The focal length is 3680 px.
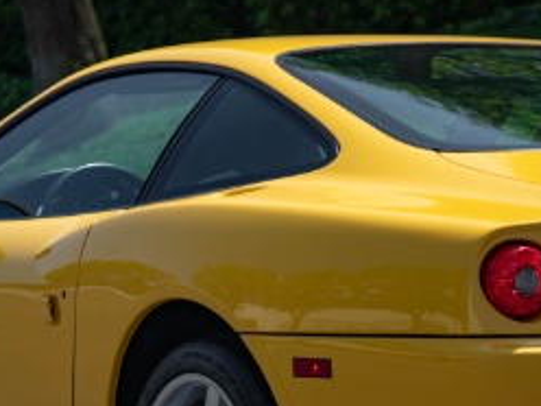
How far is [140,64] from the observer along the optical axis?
9.83m

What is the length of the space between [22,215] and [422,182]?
6.72 ft

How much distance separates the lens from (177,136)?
30.4 feet

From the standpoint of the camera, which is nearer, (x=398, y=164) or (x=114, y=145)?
(x=398, y=164)

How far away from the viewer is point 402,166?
830 cm

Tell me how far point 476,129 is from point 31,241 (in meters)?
1.37

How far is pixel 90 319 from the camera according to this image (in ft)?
29.3

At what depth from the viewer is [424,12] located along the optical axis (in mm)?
29145

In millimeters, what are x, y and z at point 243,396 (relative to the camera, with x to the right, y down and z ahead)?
(-61, 432, 8228)

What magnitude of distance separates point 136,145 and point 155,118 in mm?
1210

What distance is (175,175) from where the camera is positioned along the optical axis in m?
9.12

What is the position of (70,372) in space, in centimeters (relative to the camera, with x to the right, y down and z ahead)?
(-49, 42, 906)

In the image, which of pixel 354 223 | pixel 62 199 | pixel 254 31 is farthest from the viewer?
pixel 254 31

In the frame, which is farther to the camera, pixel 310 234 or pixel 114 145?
pixel 114 145

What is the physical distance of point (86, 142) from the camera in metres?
10.1

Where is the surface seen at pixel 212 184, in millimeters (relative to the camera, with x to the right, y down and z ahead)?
(-140, -45, 8921)

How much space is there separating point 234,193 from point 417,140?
0.48 m

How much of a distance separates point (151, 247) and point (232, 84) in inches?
26.7

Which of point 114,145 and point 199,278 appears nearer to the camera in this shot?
point 199,278

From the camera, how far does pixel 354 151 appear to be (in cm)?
849

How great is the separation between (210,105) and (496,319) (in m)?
1.79

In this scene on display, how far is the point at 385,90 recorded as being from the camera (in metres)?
8.96

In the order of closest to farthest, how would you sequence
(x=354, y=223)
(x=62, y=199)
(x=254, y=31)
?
(x=354, y=223) → (x=62, y=199) → (x=254, y=31)
